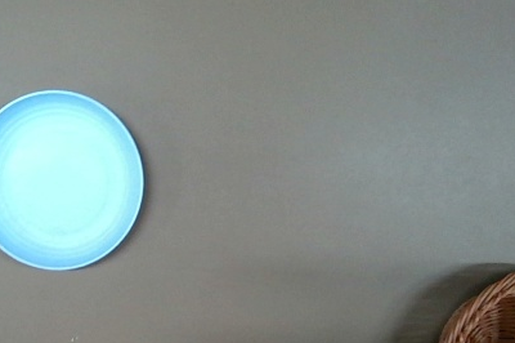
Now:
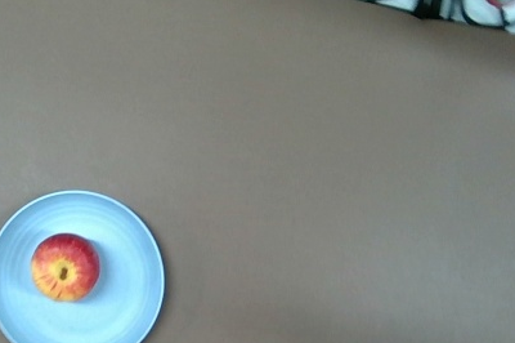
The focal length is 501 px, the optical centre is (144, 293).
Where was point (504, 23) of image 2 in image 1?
out of view
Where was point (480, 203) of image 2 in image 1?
[437, 28]
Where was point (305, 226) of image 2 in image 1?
[269, 85]
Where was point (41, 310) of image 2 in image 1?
[30, 218]
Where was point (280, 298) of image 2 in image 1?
[257, 162]
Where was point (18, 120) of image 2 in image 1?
out of view
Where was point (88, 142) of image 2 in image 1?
[41, 42]
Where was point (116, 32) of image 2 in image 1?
out of view
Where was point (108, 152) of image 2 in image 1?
[63, 49]
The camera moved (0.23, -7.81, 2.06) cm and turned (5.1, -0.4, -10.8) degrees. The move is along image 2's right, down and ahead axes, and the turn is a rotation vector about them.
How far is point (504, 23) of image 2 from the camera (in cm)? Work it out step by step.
Match in image 1: out of view, so can't triangulate
Depth by eye: about 52.8 cm
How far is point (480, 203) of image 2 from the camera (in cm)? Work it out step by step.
Match in image 1: (437, 28)
Lens distortion: small
Corrected for the turn = (437, 28) rotated by (-5.1, 0.4, 10.8) degrees = (470, 138)
Disparity in y = 138 - 203 = -65 px
Pixels from centre = 138 - 293 = -155 px
Depth = (focal length * move down - pixels from centre * move ahead) / disparity = (501 * (-7.81) - (-155) * 2.06) / (-65) = (-3912.81 - (-319.3)) / (-65) = -3593.51 / (-65) = 55.3 cm
